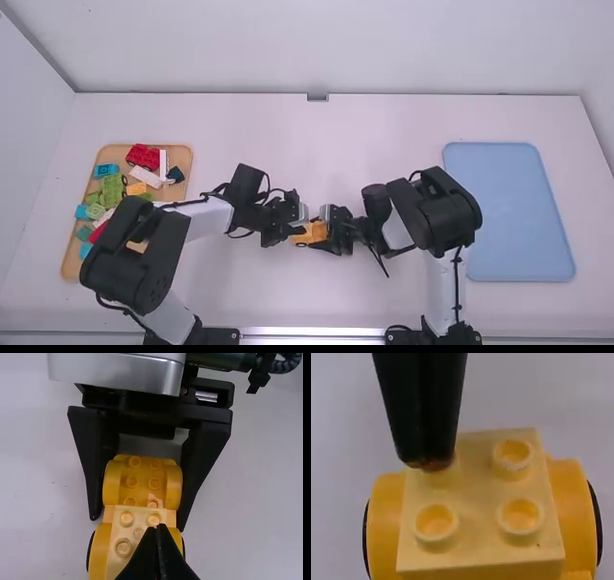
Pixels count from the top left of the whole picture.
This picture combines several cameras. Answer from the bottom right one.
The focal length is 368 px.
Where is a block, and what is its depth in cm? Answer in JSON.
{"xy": [480, 576], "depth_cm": 7.5}
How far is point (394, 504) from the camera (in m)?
0.092
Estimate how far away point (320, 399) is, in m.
0.183
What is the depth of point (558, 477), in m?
0.096
